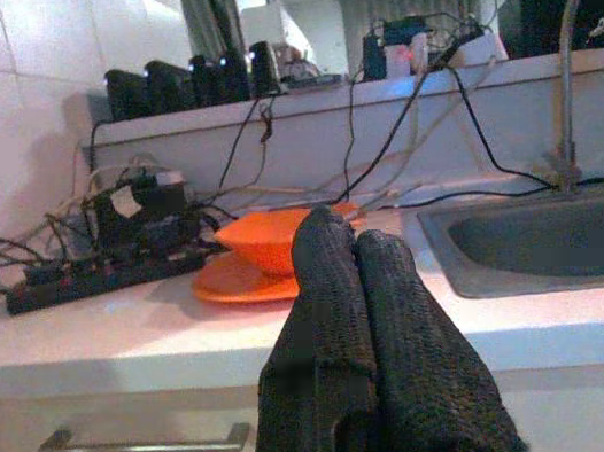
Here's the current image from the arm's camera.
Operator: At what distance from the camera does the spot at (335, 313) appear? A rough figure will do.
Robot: 7 centimetres
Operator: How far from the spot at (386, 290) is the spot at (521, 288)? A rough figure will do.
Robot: 38 centimetres
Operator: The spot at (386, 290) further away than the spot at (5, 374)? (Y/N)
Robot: N
